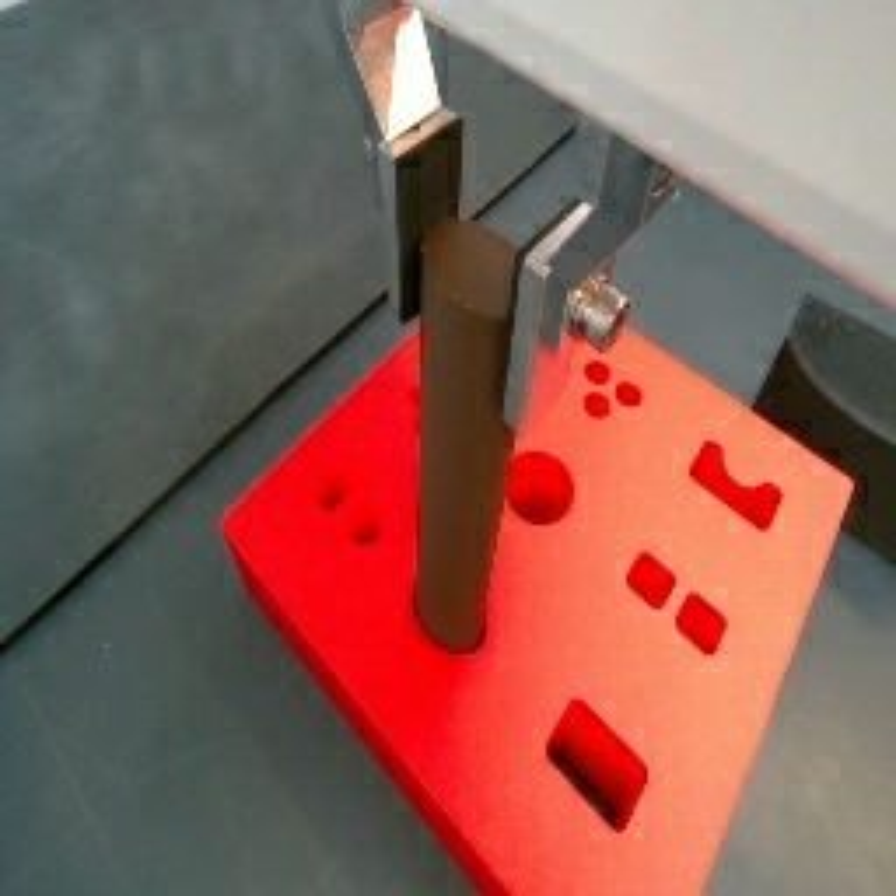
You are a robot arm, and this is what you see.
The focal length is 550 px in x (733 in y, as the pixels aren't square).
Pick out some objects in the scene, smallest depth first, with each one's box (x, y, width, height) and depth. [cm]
- red block with holes: [224, 332, 626, 564]; 26.2 cm
- black curved block: [756, 298, 140, 266]; 37.5 cm

